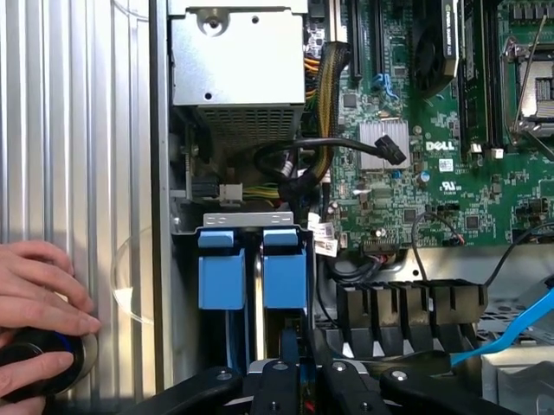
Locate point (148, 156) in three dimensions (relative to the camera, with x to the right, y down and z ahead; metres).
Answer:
(-0.125, -0.054, 0.333)

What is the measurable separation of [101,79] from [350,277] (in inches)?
12.05

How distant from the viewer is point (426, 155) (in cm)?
31.5

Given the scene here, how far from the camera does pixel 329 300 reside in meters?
0.316

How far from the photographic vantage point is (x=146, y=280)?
32.8 cm

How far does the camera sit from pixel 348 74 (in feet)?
1.033

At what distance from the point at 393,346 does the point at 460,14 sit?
24.2cm

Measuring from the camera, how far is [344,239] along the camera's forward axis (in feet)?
1.021

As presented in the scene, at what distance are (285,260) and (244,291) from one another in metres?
0.027

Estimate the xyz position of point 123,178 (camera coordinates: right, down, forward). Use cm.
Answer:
(-14.9, -3.2, 33.1)

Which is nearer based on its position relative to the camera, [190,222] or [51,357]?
[190,222]

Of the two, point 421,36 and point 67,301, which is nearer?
point 421,36

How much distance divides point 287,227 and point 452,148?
0.226 m

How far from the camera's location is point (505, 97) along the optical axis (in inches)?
12.45

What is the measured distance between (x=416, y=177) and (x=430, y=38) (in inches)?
4.58

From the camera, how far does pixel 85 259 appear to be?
0.327m

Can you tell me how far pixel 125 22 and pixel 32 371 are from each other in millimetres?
324

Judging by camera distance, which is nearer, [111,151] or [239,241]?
[239,241]

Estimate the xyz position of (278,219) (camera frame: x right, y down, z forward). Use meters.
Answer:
(0.001, 0.004, 0.171)

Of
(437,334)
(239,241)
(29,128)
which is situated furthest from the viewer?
(29,128)

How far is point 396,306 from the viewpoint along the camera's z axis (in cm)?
23.6

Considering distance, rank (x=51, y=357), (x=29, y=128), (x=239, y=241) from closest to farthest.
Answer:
(x=239, y=241), (x=51, y=357), (x=29, y=128)

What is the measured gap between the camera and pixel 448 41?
245 mm
